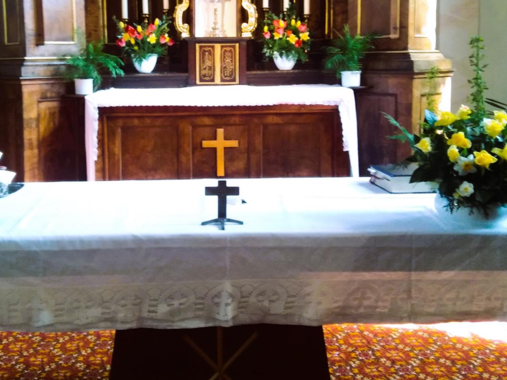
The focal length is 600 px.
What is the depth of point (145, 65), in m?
6.352
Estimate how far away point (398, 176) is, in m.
2.719
